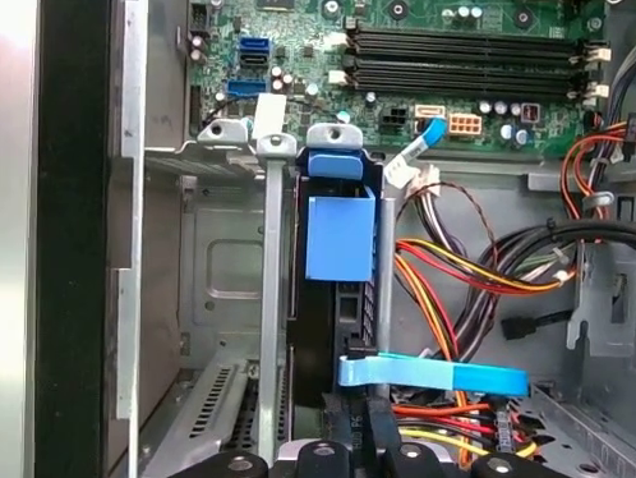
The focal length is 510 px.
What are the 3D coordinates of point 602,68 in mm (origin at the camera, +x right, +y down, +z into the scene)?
(174, -104, 301)

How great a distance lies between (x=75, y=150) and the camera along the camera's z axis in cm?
13.6

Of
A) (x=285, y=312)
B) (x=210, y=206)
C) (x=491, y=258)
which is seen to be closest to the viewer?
(x=285, y=312)

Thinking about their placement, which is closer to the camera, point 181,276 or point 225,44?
point 225,44

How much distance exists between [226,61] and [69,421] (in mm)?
211

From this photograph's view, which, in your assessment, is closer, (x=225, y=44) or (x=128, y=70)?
(x=128, y=70)

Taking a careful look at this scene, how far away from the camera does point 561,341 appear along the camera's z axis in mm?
321

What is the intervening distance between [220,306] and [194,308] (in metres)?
0.015

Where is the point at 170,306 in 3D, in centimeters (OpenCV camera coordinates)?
(-8.2, 3.7, 28.2)

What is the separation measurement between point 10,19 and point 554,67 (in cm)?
32.4

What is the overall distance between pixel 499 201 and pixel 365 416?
205 mm

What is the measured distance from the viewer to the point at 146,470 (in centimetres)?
17.8

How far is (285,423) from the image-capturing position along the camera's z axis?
0.537 feet

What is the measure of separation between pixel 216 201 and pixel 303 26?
4.51 inches

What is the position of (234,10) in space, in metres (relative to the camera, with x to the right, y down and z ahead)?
(-0.048, -0.131, 0.286)

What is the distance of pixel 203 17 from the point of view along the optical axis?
281mm

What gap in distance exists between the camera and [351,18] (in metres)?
0.281

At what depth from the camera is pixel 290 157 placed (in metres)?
0.156

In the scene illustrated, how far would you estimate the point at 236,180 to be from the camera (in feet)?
0.999

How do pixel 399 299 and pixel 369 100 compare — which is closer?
pixel 369 100

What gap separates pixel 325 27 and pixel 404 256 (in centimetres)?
14.1

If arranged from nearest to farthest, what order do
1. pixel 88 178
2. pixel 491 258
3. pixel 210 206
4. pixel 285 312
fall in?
pixel 88 178
pixel 285 312
pixel 491 258
pixel 210 206

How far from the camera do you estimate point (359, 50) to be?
283mm
